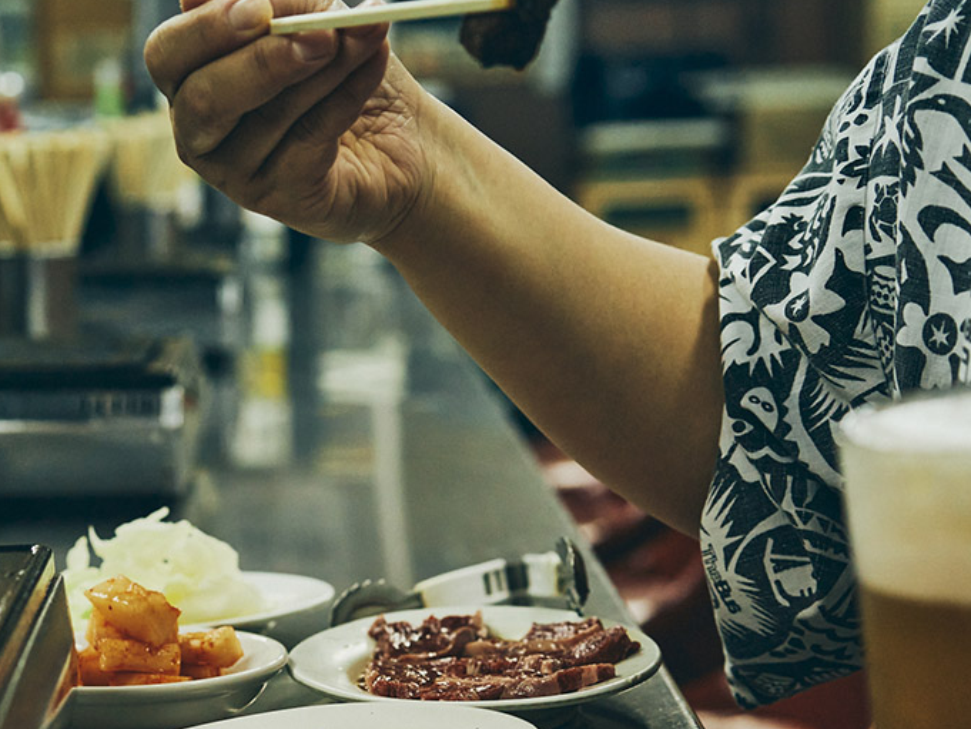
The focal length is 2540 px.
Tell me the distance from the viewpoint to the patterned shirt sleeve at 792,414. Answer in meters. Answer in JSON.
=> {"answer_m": 1.053}
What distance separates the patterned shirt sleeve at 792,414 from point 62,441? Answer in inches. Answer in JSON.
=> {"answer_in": 20.9}
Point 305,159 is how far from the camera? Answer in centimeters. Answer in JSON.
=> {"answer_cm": 102.5}
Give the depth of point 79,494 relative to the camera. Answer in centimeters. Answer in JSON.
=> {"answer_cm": 149.3}
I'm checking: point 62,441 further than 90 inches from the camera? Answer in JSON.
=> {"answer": false}
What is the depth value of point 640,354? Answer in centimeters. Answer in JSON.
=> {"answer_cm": 110.0}
